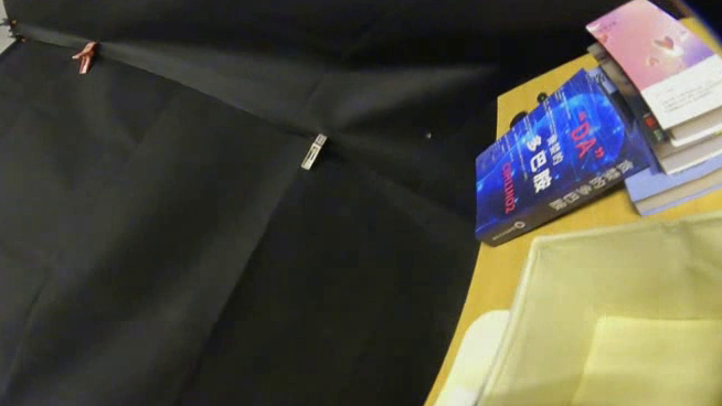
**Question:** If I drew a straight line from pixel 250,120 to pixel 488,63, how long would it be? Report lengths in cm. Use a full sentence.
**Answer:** The segment joining pixel 250,120 and pixel 488,63 has a length of 61.7 centimetres.

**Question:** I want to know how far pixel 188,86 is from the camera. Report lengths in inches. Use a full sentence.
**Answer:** Pixel 188,86 lies at roughly 35.1 inches from the camera.

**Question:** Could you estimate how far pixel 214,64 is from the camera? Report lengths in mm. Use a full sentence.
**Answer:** Pixel 214,64 is at a depth of 847 millimetres.

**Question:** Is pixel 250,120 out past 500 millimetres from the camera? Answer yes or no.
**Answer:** Yes.

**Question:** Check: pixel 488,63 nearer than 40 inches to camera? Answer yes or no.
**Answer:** Yes.

